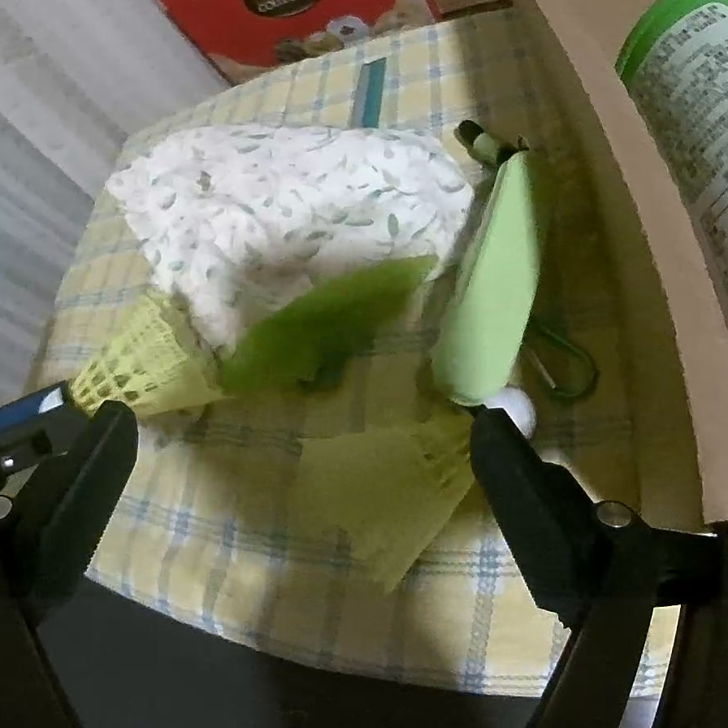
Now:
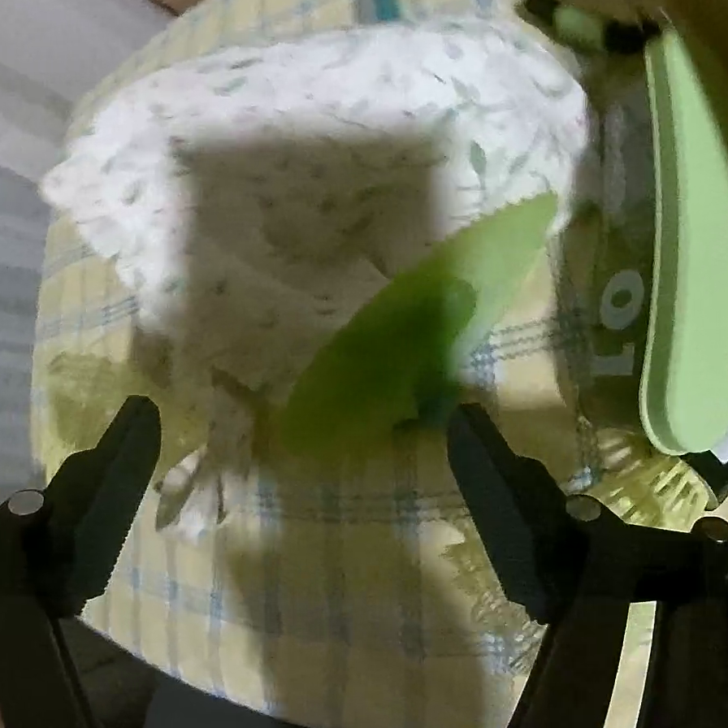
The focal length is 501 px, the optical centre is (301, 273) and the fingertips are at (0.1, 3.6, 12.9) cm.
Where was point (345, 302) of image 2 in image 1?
[284, 299]
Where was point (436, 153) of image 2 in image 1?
[365, 217]
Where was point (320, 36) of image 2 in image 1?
[311, 128]
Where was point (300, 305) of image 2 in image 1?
[256, 295]
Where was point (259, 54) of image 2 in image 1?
[271, 132]
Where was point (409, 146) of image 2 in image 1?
[347, 209]
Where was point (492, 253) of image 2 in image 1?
[385, 285]
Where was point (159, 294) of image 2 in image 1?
[168, 270]
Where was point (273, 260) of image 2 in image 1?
[246, 264]
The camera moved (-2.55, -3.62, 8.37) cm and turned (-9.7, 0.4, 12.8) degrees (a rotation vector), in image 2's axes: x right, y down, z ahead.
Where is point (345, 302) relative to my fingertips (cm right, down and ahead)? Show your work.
Same point in image 1: (284, 299)
Lens distortion: small
Without the rotation = (284, 299) rotated by (9.7, -0.4, -12.8) degrees = (277, 218)
Shift in y = 218 - 302 = -84 px
Pixels from centre = 218 - 273 = -55 px
Depth = (focal length * move down - pixels from centre * move ahead) / shift = (501 * (-3.62) - (-55) * 8.37) / (-84) = (-1813.62 - (-460.35)) / (-84) = -1353.27 / (-84) = 16.1 cm
Right of the camera = (x - centre x) * depth / focal length = (345 - 301) * 16.1 / 501 = 1.4 cm
Down from the camera = (y - centre y) * depth / focal length = (302 - 273) * 16.1 / 501 = 0.9 cm
Offset = (right, down, depth) - fingertips = (1.4, 0.9, 16.1) - (0.1, 3.6, 12.9) = (1.3, -2.7, 3.2) cm
Is that point where the fingertips would close? no
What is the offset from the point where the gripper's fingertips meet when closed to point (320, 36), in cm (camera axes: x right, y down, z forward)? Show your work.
Same point in image 1: (311, 128)
Lens distortion: large, but it mostly cancels out here
Without the rotation = (311, 128) rotated by (9.7, -0.4, -12.8) degrees = (264, 33)
Shift in x = 264 - 320 = -56 px
Pixels from centre = 264 - 301 = -37 px
Depth = (focal length * move right - pixels from centre * move ahead) / shift = (501 * (-2.55) - (-37) * 8.37) / (-56) = (-1277.55 - (-309.69)) / (-56) = -967.86 / (-56) = 17.3 cm
Right of the camera ~ 0.7 cm
Down from the camera ~ -8.9 cm
Offset = (right, down, depth) - fingertips = (0.7, -8.9, 17.3) - (0.1, 3.6, 12.9) = (0.6, -12.5, 4.4) cm
Is that point where the fingertips would close? no
